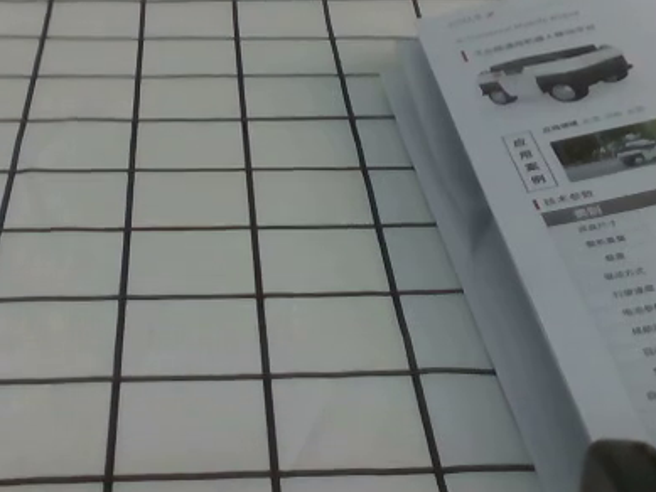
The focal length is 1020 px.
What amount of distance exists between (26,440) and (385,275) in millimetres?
142

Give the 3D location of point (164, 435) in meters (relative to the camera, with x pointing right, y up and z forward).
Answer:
(-0.051, -0.059, 0.312)

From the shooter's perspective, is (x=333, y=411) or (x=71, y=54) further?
(x=71, y=54)

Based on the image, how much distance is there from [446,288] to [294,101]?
0.467 feet

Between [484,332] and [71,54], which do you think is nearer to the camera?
[484,332]

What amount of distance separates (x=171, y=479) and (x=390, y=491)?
0.07 meters

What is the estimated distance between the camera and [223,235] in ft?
1.28

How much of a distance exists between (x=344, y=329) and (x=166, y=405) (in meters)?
0.07

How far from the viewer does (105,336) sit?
0.34 m

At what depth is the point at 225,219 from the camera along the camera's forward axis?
399 mm

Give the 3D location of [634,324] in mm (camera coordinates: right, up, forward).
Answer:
(96, -25, 329)

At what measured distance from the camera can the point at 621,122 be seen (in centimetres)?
40.6

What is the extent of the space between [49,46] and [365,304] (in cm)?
23.9

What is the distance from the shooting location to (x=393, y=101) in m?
0.48

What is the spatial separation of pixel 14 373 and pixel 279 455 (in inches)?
3.66

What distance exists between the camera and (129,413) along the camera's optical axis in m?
0.32

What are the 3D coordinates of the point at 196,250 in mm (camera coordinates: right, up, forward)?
(-50, -2, 384)

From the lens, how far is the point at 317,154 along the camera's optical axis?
44.0 cm

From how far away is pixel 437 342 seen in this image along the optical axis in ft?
1.15

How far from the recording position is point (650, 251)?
0.35 m
